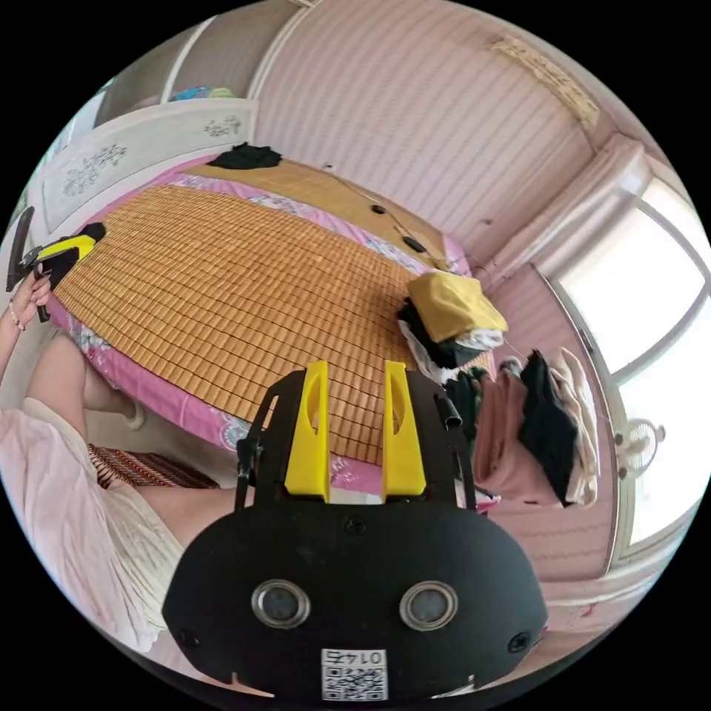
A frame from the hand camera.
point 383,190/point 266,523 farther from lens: point 383,190
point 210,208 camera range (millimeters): 686
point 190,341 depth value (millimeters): 428
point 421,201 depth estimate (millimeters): 1556
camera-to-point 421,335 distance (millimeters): 718
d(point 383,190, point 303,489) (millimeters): 2229
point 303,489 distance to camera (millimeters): 58
